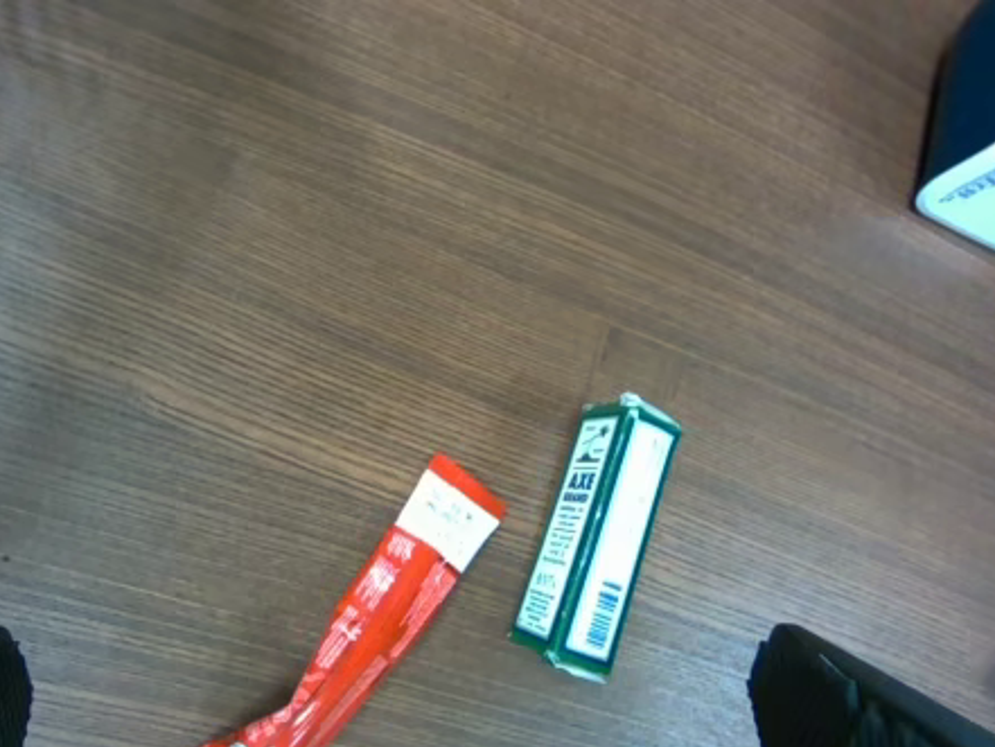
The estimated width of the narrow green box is 3 cm.
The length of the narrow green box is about 10 cm.
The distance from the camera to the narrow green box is 26 cm.
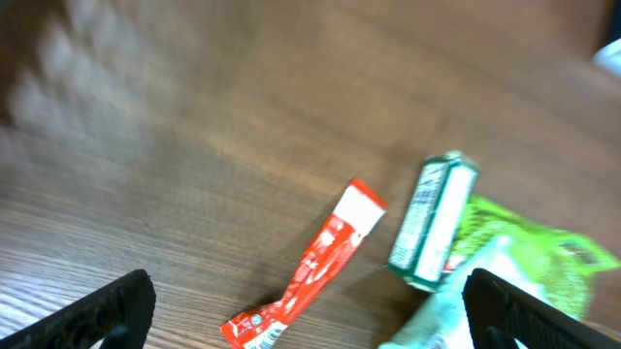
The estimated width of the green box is 4 cm.
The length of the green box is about 10 cm.
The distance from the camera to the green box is 22 cm.
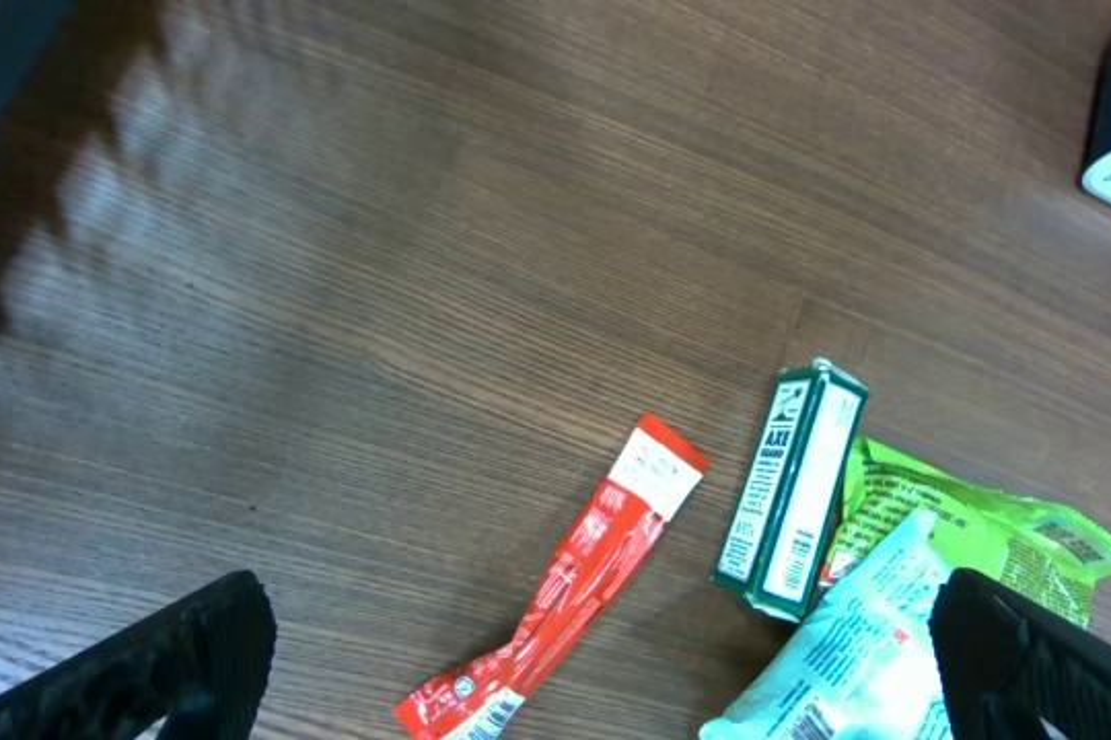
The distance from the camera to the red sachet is 24 cm.
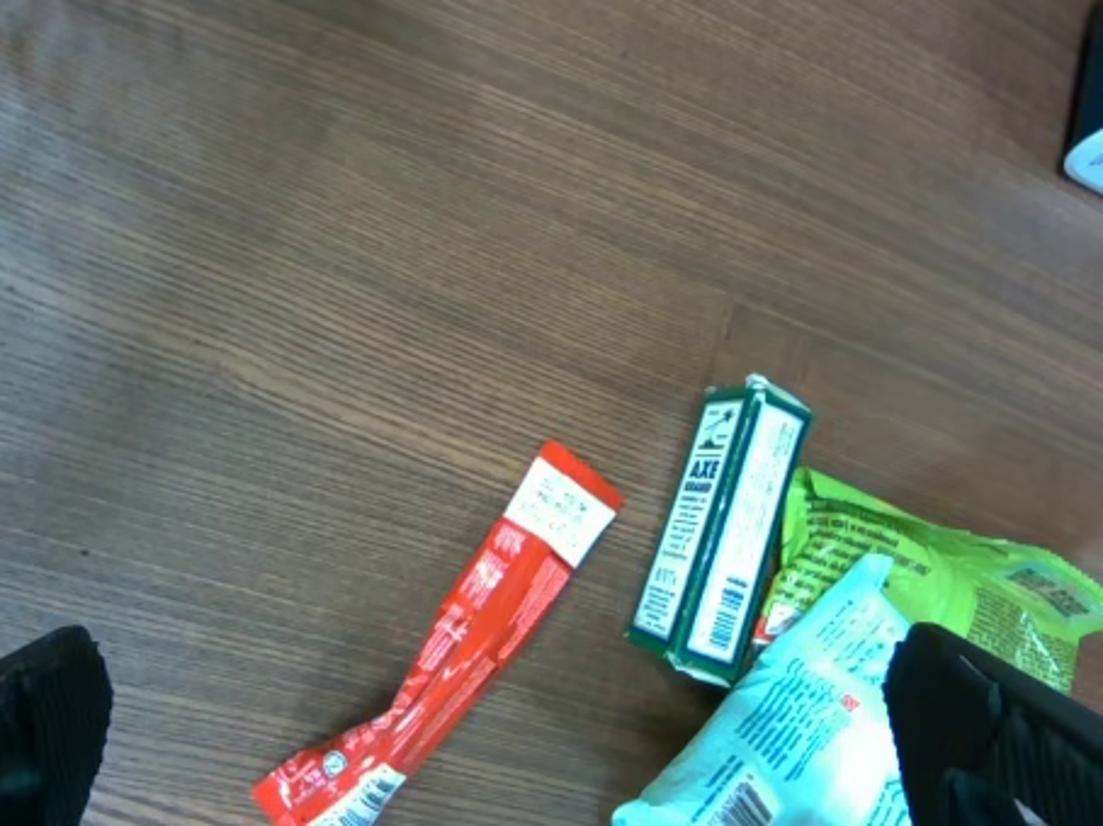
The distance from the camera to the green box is 25 cm.
